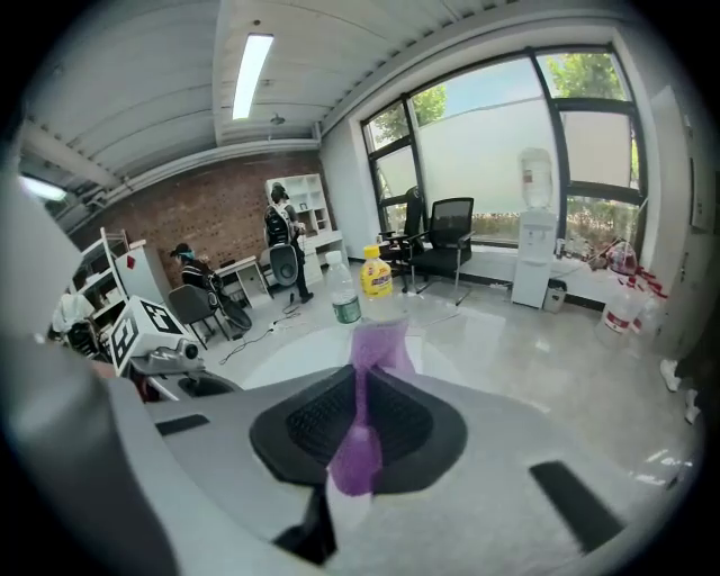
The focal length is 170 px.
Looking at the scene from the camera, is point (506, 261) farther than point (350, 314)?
Yes

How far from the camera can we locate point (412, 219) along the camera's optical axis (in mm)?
1921

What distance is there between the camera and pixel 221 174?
211.4 centimetres

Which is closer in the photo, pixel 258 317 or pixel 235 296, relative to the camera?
pixel 258 317

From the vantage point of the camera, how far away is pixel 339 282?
36.4cm

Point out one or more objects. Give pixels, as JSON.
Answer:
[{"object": "cloth", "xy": [363, 433]}]

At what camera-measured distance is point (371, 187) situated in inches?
107.91

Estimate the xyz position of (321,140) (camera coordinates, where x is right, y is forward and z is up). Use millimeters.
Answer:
(-838, 2817, 2941)

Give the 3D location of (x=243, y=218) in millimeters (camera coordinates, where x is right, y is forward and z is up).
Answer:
(-2094, 2533, 1137)

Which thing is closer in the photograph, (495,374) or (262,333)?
(495,374)

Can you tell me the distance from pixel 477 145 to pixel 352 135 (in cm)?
194.6

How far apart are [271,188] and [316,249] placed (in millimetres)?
1451

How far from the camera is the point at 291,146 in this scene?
2.528m

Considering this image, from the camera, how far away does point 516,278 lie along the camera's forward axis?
1203 millimetres

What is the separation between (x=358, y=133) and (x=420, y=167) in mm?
1334

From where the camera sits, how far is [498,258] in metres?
1.489

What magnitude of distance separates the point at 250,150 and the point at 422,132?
9.003 feet

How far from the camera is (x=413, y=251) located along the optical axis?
184.9 centimetres
